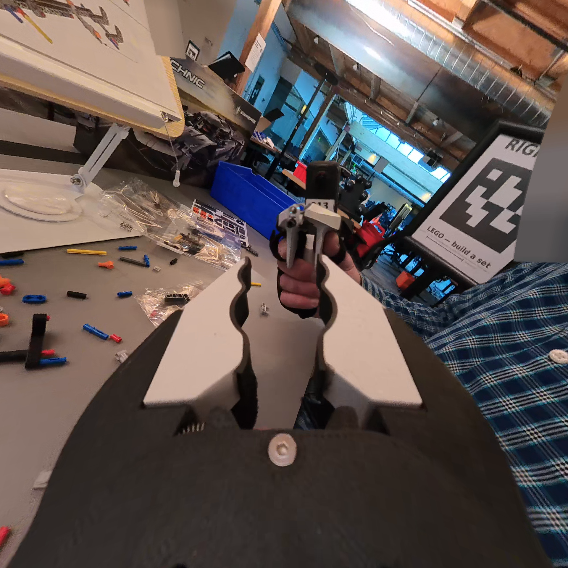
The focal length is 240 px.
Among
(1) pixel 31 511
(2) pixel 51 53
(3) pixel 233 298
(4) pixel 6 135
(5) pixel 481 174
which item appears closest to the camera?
(3) pixel 233 298

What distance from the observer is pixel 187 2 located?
427.2cm

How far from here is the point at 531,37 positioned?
2.69 m

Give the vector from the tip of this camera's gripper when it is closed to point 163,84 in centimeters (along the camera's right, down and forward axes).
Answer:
(-17.3, -26.9, 18.9)

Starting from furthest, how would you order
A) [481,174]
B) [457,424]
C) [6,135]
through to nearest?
[481,174]
[6,135]
[457,424]

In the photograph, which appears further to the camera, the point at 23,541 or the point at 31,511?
the point at 31,511

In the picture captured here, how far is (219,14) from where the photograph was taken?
460.7 centimetres

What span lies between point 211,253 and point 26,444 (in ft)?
1.09

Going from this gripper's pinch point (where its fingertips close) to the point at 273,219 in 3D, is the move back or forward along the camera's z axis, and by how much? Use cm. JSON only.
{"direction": "forward", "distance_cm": 51.5}

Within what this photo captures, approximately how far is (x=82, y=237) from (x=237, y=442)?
1.257 feet

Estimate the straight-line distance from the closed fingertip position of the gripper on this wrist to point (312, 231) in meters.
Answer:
0.15

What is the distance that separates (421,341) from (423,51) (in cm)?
435.6

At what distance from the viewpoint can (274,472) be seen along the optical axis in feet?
0.15

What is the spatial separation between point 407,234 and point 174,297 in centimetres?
59.0

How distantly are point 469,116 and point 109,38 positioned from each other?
4.62 meters

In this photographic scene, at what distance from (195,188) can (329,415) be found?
2.212ft

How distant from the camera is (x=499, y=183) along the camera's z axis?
1.649ft

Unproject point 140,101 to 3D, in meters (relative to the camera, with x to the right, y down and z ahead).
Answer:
(-0.179, -0.227, 0.297)

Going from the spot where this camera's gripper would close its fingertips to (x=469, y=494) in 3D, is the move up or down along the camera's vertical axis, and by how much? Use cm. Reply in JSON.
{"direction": "down", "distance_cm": 5.6}

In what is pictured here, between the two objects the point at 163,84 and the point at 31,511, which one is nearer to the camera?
the point at 31,511

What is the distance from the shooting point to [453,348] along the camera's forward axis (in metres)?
0.24

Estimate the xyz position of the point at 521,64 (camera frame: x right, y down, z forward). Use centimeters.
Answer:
(290.7, -269.7, 292.2)

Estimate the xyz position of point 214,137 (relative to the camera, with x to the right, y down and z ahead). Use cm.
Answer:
(-18.5, -39.0, 63.2)

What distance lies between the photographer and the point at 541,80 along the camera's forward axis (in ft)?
9.35

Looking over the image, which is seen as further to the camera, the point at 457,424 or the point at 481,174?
the point at 481,174

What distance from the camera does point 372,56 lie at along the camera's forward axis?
3.49m

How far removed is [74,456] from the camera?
0.05 m
